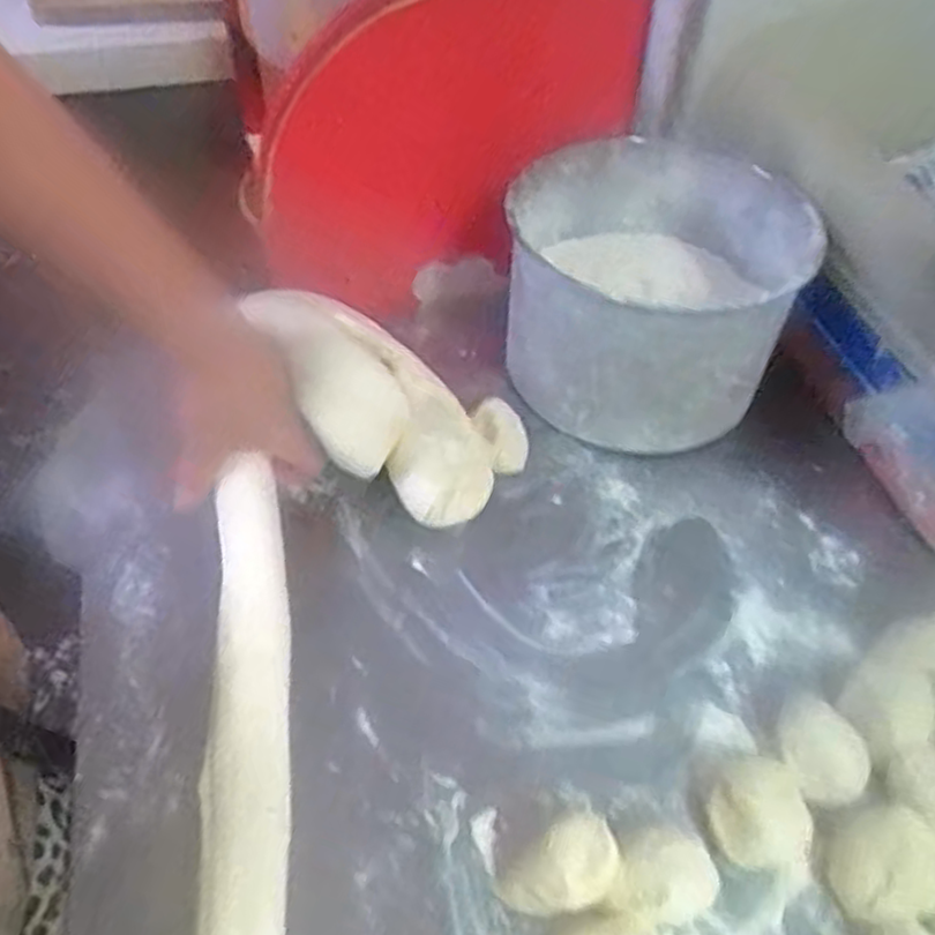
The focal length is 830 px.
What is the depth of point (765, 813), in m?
0.413
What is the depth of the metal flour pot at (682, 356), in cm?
62.4
